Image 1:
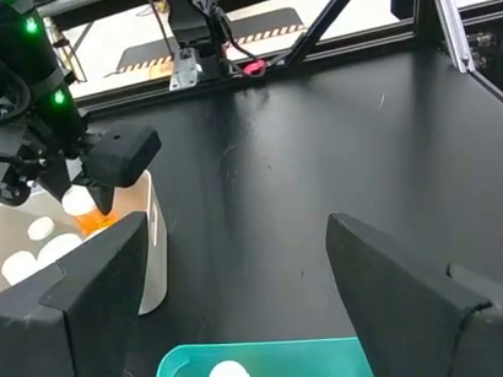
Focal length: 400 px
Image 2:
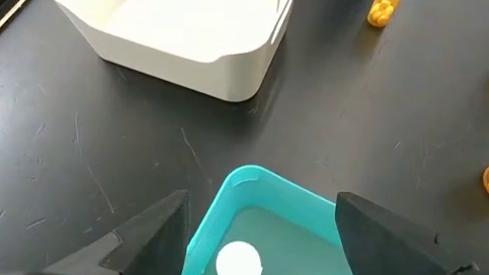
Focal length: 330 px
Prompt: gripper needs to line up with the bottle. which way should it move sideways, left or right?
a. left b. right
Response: b. right

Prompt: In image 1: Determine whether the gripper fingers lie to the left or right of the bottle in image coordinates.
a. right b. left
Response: a. right

